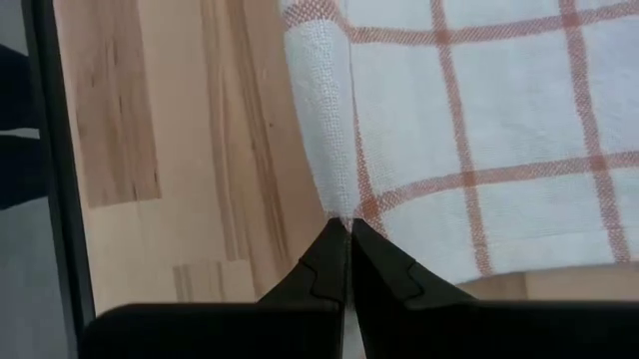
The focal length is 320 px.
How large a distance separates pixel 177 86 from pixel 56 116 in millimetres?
76

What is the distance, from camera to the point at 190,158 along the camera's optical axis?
171 mm

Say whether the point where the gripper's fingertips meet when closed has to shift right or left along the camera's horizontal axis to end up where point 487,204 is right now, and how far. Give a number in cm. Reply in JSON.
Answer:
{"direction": "right", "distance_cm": 6.9}

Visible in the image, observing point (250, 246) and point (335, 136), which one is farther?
point (250, 246)

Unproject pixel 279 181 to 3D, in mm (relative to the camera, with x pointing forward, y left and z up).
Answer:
(165, 20, -1)

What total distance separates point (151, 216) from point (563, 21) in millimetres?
225

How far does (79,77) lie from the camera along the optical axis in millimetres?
181

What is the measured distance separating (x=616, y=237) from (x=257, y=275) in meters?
0.168

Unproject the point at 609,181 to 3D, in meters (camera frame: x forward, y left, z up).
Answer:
(0.143, -0.131, -0.001)

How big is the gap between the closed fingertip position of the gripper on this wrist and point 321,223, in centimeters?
5.4

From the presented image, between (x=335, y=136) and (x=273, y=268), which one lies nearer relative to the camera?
(x=335, y=136)

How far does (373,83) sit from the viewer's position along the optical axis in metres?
0.152

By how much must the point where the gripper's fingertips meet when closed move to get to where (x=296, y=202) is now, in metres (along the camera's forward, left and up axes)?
(0.055, 0.022, 0.007)

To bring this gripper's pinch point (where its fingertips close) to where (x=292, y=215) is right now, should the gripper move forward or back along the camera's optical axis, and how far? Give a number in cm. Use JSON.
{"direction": "forward", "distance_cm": 5.5}

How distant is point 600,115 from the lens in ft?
0.474

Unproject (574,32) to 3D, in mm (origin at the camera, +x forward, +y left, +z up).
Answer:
(146, -117, 68)

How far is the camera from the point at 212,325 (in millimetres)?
34

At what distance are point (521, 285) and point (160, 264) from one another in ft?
0.598

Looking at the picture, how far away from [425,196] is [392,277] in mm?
91

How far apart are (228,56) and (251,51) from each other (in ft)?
0.041

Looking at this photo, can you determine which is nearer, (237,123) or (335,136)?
(335,136)

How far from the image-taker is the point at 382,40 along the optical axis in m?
0.154

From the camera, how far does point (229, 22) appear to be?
0.551 feet

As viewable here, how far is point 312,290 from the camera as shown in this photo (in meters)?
0.061

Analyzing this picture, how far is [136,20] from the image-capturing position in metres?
0.175
